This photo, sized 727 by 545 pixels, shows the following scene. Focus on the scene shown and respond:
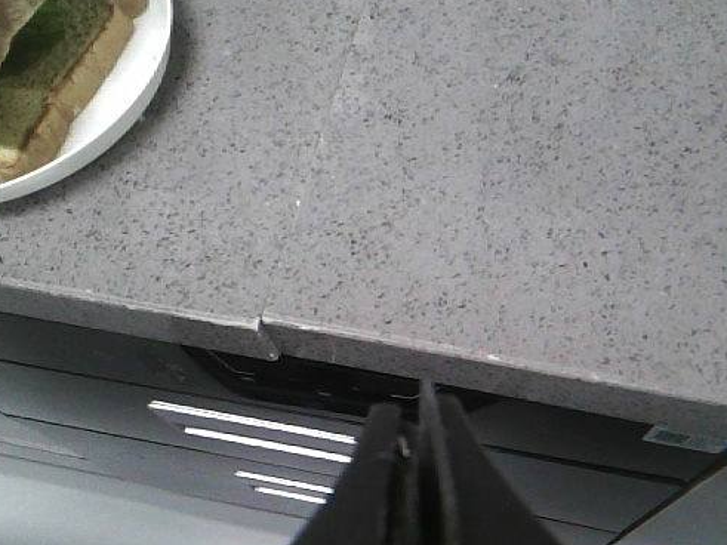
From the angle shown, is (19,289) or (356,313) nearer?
(356,313)

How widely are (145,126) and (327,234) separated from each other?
11.0 cm

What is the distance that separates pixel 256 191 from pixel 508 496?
26.3 centimetres

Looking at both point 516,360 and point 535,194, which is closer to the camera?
point 516,360

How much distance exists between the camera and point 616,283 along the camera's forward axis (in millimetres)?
291

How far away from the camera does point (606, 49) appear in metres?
0.347

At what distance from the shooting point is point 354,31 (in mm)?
370

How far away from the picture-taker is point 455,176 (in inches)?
12.72

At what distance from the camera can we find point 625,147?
0.320 metres

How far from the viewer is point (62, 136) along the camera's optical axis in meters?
0.347

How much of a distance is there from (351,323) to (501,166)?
9.9 centimetres

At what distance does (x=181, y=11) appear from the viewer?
39.0 cm

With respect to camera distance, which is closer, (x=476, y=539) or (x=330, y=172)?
(x=476, y=539)

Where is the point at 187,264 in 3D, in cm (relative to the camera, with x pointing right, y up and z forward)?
(-7.5, 0.4, 31.7)

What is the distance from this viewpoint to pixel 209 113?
0.355 m

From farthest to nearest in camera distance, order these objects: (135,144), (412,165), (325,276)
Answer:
1. (135,144)
2. (412,165)
3. (325,276)

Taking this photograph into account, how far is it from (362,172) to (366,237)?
34 mm

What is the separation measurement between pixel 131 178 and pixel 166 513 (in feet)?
3.079

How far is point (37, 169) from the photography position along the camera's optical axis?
13.18 inches

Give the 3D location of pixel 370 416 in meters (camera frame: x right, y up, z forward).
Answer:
(0.001, -0.022, 0.110)

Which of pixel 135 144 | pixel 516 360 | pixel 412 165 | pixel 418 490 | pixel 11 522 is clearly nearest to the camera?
pixel 418 490

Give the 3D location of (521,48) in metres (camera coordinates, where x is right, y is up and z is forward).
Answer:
(0.078, 0.110, 0.353)

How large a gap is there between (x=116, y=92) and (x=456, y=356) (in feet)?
0.687
